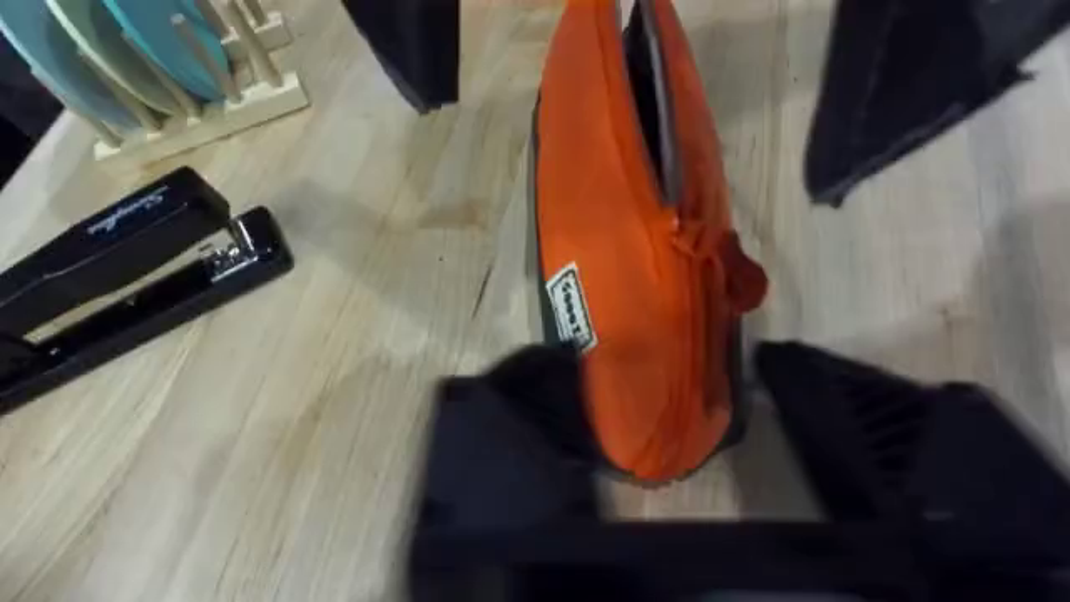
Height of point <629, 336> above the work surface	6.7 cm
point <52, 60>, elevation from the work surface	8.0 cm
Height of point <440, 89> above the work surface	15.2 cm
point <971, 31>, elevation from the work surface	19.1 cm
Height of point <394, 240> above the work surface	0.0 cm
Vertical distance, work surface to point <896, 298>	0.0 cm
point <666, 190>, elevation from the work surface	9.6 cm
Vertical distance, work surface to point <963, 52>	18.9 cm
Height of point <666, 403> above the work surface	6.6 cm
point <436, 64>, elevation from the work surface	15.8 cm
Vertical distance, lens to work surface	25.8 cm
